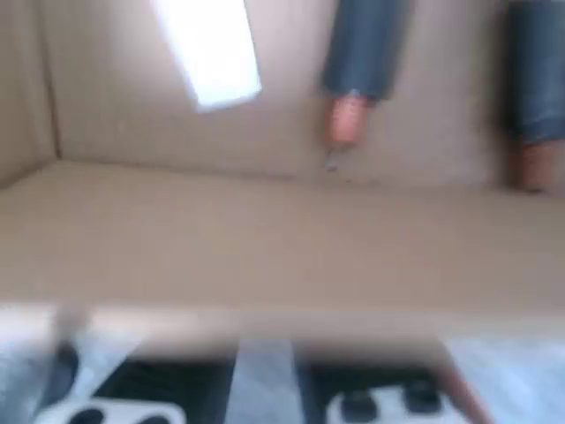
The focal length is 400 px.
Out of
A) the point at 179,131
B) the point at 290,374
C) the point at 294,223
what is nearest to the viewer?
the point at 294,223

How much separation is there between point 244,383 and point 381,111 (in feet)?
0.329

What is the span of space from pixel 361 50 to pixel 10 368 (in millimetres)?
142

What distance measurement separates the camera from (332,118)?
102 millimetres

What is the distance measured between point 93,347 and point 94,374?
0.44 inches

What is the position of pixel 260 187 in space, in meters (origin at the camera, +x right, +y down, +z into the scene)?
(-0.005, -0.006, 0.102)

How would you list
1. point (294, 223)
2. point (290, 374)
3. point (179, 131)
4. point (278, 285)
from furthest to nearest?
point (290, 374), point (179, 131), point (294, 223), point (278, 285)

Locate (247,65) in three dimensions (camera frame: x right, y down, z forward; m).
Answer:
(-0.009, -0.037, 0.103)

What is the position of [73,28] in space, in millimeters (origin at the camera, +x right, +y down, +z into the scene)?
(-50, -44, 97)

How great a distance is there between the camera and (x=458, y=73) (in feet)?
0.357

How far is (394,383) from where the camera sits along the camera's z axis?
7.8 cm

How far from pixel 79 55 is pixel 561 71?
0.384 ft

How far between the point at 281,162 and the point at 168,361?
2.29 inches

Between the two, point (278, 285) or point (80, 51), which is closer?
point (278, 285)

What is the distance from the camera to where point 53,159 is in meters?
0.105

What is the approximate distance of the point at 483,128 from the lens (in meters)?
0.114

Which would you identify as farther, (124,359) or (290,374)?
(290,374)

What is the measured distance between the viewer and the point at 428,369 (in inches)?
3.22

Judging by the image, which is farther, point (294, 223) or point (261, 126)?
point (261, 126)

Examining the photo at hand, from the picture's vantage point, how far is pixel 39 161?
100mm

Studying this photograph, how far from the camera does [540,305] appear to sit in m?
0.060

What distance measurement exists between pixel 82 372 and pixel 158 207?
3.23 inches

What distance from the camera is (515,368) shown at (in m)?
0.147
